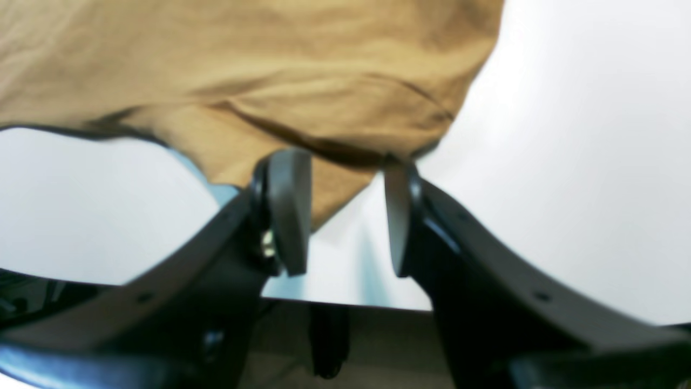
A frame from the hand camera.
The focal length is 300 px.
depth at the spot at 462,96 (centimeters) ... 15.7
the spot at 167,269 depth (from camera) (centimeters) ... 6.2
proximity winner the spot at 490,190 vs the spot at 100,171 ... spot at 490,190
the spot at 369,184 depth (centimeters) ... 17.1
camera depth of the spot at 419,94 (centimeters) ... 14.9
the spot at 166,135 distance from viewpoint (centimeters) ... 18.3
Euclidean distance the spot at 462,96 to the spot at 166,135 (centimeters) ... 17.6
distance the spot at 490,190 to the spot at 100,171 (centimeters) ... 25.7
